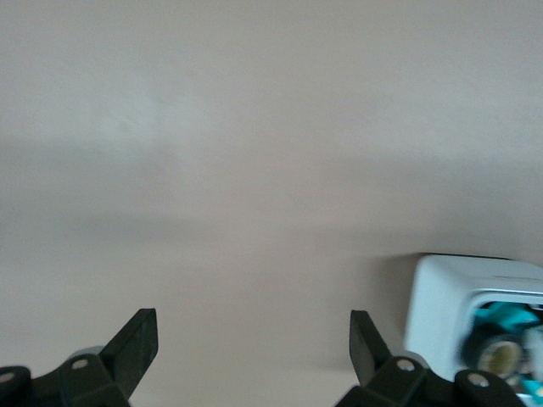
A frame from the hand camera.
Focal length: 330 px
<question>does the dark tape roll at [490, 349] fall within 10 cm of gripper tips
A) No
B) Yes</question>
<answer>A</answer>
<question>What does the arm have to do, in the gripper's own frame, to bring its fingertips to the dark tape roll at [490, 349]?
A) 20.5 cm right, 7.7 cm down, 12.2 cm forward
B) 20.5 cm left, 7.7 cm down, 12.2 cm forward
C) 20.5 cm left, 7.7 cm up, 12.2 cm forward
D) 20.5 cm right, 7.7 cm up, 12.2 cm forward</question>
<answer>A</answer>
